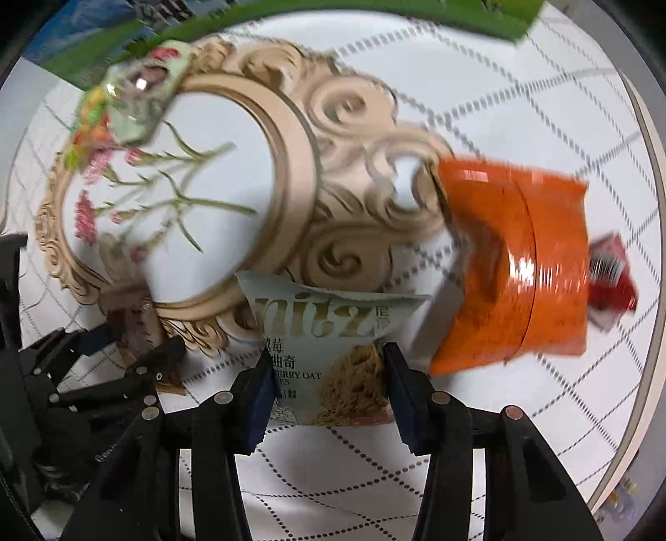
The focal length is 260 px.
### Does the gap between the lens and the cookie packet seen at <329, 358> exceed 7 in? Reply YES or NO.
NO.

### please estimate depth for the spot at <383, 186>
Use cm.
It's about 11 cm away.

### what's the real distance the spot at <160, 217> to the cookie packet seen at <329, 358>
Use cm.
They're about 12 cm apart.

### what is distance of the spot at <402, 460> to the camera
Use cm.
Roughly 14 cm from the viewpoint.

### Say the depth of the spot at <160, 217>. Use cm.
Maybe 13 cm.

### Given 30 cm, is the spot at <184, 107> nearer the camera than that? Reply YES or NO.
YES.

